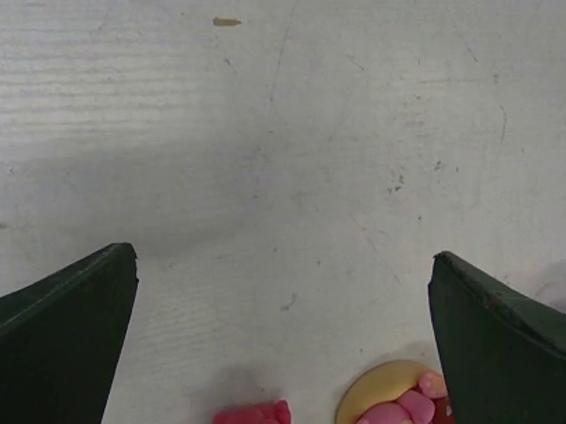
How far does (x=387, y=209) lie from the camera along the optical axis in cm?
27.1

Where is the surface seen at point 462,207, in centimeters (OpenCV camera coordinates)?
(9.5, -0.2, 28.6)

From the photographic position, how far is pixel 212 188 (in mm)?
241

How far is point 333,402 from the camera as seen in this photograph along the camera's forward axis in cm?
27.3

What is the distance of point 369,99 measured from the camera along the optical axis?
0.856ft

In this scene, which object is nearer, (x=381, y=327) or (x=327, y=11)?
(x=327, y=11)

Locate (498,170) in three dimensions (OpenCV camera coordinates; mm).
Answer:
(116, -22, 290)

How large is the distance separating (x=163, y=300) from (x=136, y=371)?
3.3 cm

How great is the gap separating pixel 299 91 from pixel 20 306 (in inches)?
6.87

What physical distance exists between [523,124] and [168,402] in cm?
23.0

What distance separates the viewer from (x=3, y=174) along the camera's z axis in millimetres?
213

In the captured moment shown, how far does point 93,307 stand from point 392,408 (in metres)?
0.18

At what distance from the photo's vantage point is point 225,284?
24.8cm

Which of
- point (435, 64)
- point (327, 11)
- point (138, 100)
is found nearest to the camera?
point (138, 100)

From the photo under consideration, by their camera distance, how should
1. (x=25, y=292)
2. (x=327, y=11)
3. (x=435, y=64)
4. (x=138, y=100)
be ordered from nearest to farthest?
1. (x=25, y=292)
2. (x=138, y=100)
3. (x=327, y=11)
4. (x=435, y=64)

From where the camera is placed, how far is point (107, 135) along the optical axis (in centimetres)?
22.4

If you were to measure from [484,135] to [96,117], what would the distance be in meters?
0.19

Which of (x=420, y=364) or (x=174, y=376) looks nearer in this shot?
(x=174, y=376)

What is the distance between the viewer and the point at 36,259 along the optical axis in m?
0.22

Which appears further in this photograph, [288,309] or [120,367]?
[288,309]

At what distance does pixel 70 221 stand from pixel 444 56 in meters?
0.19

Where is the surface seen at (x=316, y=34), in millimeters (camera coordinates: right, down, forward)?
(15, -82, 248)

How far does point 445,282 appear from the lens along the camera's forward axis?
13.2 centimetres
